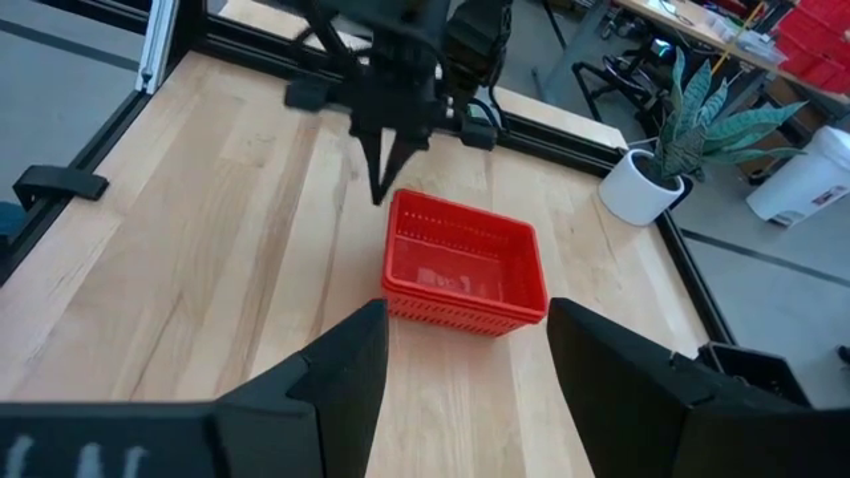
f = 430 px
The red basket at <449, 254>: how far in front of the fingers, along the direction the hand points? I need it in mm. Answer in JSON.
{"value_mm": 346}
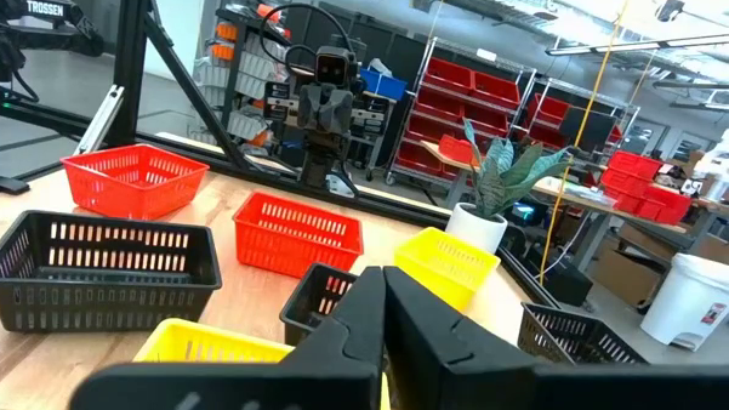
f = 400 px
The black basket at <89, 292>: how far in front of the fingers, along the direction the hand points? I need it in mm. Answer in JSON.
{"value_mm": 138}
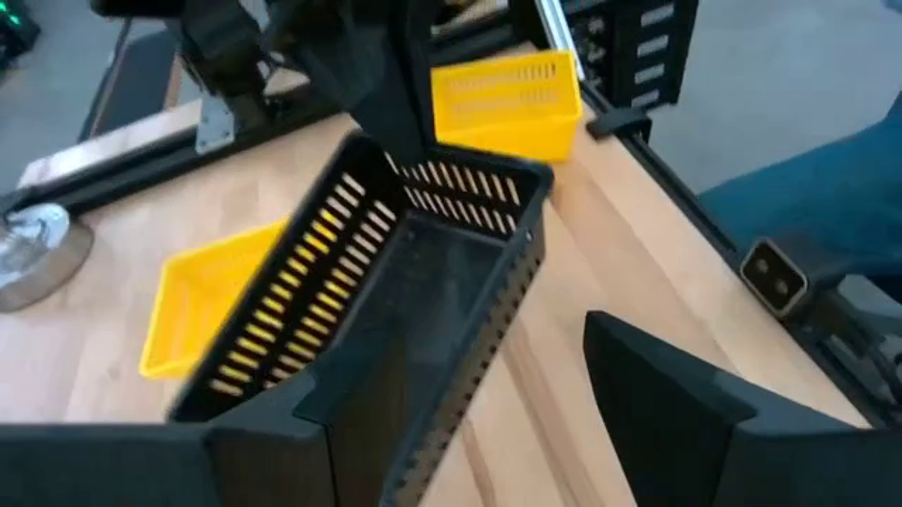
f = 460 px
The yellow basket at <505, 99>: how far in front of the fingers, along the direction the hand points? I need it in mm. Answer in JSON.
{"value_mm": 431}
